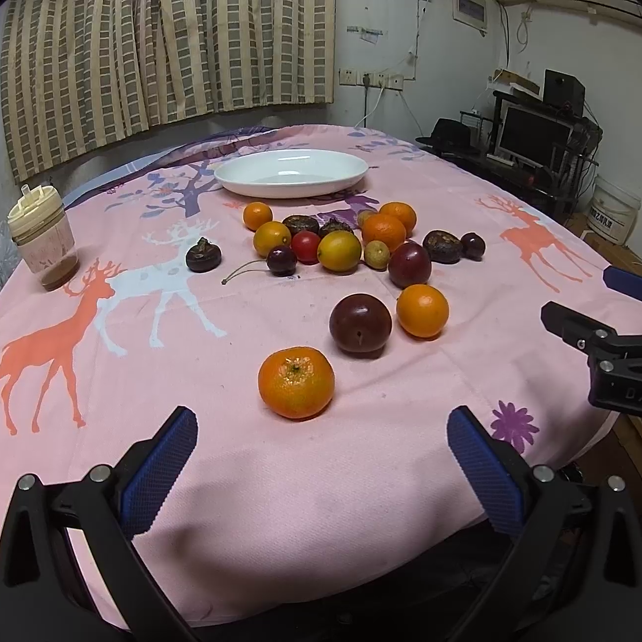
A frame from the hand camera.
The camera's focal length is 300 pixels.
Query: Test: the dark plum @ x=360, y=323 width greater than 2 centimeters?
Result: Yep
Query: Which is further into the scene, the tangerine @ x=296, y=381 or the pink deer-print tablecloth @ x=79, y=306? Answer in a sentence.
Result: The pink deer-print tablecloth is the farther one.
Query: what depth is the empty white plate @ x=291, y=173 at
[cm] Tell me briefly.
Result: Looks like 50.2 centimeters.
